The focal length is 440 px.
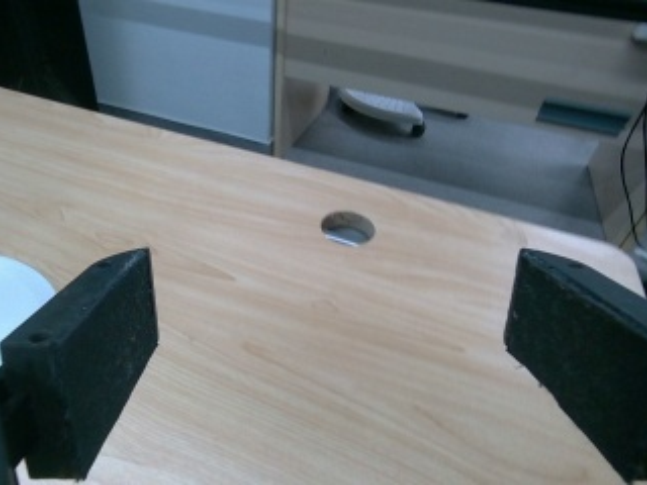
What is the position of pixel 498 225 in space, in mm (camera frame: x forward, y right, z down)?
(438, 169, -17)

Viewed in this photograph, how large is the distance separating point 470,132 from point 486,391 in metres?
1.826

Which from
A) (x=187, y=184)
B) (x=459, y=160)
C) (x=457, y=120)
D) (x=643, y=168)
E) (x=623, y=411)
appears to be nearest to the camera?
(x=623, y=411)

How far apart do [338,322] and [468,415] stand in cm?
10.2

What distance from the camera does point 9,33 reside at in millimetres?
1252

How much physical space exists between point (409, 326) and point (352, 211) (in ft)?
0.464

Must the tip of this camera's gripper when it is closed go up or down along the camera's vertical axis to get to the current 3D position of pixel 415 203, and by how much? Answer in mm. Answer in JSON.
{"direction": "up", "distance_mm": 46}

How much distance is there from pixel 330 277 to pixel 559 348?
27.3cm

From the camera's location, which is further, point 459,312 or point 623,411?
point 459,312

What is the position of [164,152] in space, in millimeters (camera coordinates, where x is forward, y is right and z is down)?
(479, -177, -100)

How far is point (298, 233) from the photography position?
0.395m

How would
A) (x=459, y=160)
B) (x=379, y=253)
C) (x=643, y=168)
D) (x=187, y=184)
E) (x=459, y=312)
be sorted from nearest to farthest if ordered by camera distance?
(x=459, y=312) → (x=379, y=253) → (x=187, y=184) → (x=643, y=168) → (x=459, y=160)

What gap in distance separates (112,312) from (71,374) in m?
0.015

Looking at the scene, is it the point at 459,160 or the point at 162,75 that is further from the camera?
the point at 459,160

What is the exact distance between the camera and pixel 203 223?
0.392 metres

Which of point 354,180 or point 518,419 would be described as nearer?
point 518,419

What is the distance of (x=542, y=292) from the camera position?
8.9 centimetres

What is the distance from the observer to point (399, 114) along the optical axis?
5.789 ft

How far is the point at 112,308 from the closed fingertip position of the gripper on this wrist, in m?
0.054

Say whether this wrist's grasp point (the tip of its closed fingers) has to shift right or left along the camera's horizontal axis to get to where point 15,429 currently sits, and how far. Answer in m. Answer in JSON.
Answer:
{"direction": "left", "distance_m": 0.044}

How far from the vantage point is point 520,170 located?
5.651 feet

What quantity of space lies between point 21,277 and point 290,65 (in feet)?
4.080

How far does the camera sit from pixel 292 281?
349 mm

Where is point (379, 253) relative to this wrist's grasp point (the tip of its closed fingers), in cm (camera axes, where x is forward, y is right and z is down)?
(27.3, 4.6, 0.3)

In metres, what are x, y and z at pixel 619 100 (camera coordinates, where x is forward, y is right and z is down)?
(1.172, 0.758, -0.366)

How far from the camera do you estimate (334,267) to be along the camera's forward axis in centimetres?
36.7

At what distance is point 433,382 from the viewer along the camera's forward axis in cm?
29.2
